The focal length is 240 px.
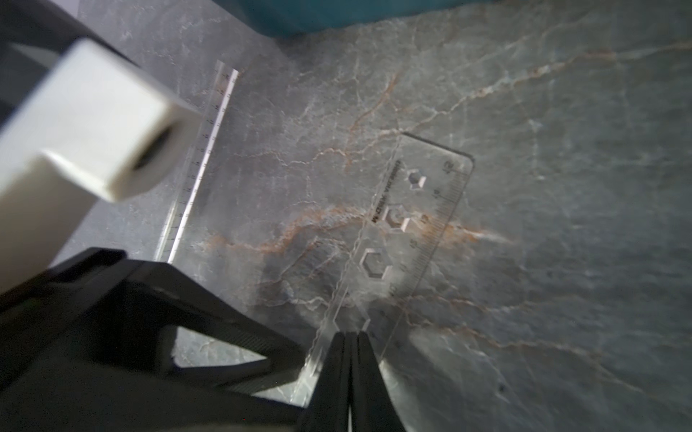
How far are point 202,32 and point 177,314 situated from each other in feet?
0.63

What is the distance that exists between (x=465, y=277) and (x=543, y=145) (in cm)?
4.8

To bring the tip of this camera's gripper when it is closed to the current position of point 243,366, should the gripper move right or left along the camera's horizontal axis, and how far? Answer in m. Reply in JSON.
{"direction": "left", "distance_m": 0.047}

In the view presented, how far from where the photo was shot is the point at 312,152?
12.5 cm

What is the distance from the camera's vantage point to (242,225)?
15.0 centimetres

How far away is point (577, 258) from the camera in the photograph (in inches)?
2.90

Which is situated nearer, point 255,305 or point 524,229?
point 524,229

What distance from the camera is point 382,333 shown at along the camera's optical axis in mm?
102

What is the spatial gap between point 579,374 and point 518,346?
0.050 ft

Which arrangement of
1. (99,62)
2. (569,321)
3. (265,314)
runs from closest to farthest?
(99,62), (569,321), (265,314)

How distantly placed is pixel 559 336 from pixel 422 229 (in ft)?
0.17

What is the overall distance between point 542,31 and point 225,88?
0.560ft

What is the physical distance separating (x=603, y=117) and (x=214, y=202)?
0.629ft

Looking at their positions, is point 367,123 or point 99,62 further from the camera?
point 367,123

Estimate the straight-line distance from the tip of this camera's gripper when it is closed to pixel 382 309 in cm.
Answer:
2.0

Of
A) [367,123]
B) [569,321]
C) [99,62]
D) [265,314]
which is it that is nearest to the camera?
[99,62]

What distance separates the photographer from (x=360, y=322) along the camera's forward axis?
4.24 inches

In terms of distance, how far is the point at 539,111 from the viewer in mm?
80

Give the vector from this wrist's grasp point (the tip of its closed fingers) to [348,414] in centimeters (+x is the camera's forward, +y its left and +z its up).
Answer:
(-2.5, 0.0, -0.4)

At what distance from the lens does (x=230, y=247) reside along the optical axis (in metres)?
0.15

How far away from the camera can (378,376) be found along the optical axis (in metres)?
0.07

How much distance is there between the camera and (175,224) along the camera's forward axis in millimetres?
189

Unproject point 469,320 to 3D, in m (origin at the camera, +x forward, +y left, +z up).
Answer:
(0.087, -0.044, -0.036)

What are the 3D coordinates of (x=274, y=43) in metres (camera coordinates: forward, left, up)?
(0.143, 0.043, 0.093)

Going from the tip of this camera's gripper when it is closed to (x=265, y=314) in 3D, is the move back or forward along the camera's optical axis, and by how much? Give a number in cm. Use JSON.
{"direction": "forward", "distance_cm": 4.1}

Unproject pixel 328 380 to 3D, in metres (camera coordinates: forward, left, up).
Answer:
(0.071, 0.005, -0.046)
